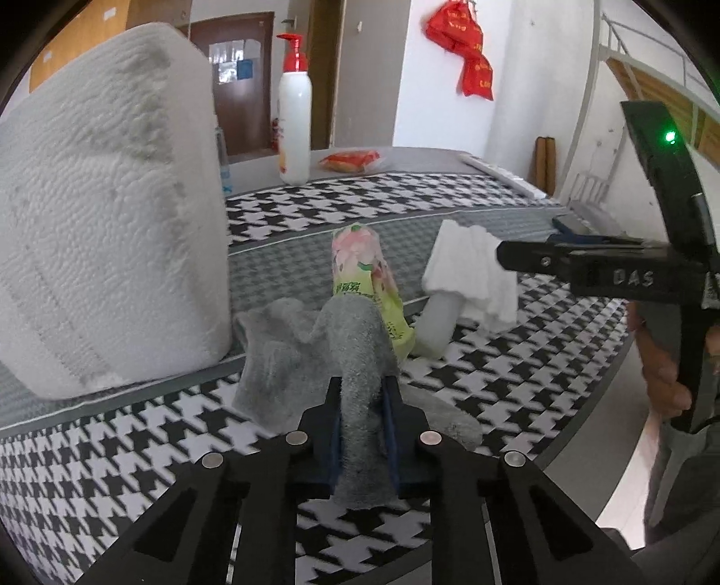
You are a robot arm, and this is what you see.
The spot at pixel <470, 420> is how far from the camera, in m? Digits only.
0.115
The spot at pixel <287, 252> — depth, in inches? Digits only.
8.3
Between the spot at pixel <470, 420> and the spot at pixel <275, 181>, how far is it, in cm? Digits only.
34.2
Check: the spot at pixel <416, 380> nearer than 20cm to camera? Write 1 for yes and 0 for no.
1
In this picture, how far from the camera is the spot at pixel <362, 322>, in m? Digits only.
0.108
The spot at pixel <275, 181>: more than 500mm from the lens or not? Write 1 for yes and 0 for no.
0
